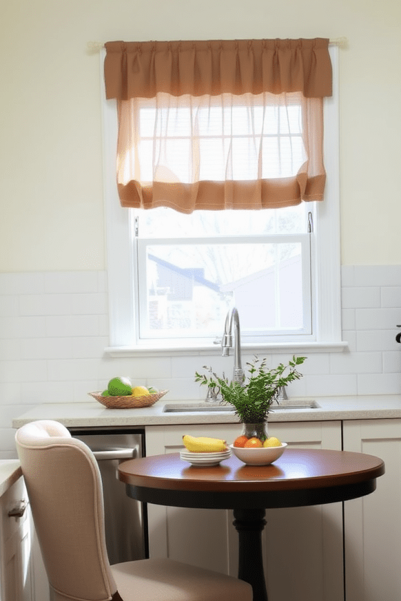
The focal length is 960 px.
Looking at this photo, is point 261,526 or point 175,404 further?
point 175,404

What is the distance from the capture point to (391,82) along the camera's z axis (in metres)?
4.25

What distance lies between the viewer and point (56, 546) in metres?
2.76

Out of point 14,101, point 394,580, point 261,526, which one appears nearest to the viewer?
point 261,526

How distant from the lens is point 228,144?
4212 millimetres

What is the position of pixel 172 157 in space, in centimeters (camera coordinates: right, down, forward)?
(-12, -61, 422)

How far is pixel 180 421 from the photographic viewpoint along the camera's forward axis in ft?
11.8

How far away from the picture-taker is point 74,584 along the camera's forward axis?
2.75m

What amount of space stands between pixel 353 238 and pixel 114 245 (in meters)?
1.05

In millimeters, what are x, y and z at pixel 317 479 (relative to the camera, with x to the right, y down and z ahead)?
(336, 511, 2709)

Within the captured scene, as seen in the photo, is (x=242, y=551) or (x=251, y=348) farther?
(x=251, y=348)

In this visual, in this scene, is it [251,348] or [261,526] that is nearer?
[261,526]

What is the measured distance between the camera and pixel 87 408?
12.9 ft

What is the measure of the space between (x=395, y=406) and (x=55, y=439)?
1537 millimetres

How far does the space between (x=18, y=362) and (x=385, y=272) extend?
166 cm

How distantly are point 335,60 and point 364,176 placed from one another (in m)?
0.51

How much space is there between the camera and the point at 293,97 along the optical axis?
13.9ft

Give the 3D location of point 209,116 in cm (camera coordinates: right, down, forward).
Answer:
(4, -79, 422)

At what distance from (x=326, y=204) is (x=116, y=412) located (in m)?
1.33

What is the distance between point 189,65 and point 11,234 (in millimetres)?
1054

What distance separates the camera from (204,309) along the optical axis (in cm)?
429

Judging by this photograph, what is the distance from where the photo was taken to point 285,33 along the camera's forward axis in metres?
4.27

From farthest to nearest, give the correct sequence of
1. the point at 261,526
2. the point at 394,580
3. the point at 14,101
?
the point at 14,101 → the point at 394,580 → the point at 261,526
